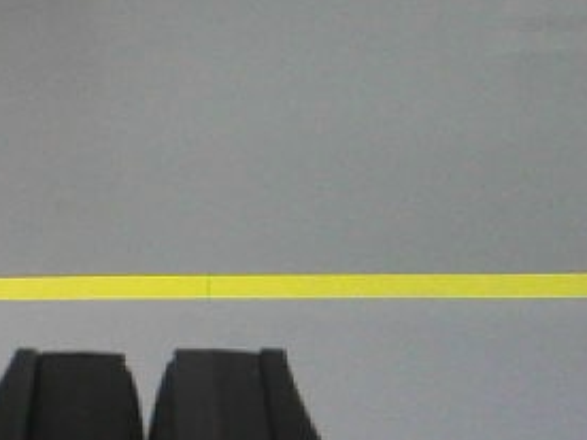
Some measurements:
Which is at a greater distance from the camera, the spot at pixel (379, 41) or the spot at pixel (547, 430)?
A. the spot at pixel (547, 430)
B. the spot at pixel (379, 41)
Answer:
B
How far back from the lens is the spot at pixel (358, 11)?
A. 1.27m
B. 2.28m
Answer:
B
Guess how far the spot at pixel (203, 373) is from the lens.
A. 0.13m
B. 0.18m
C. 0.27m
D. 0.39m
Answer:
A
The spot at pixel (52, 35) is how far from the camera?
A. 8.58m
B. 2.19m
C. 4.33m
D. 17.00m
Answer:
B
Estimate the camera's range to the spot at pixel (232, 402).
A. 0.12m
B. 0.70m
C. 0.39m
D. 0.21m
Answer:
A
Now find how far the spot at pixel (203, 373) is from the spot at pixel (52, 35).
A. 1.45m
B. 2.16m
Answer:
B
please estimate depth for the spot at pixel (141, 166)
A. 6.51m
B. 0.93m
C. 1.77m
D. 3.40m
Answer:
C
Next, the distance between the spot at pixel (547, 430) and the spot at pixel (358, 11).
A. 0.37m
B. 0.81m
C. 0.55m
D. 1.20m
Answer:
D
